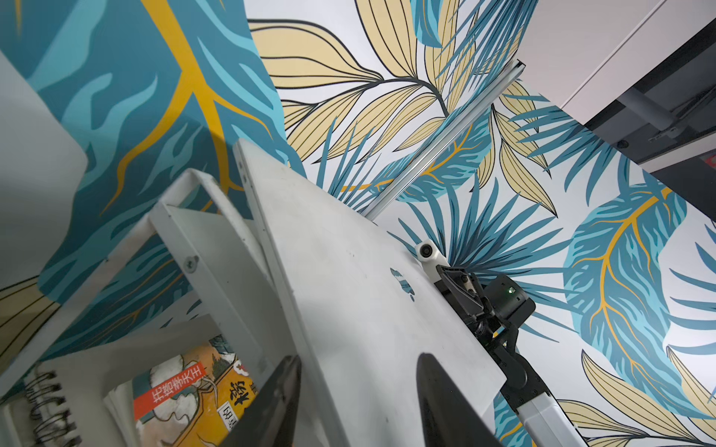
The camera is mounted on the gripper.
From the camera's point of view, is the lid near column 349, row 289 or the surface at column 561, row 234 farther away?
It's the surface at column 561, row 234.
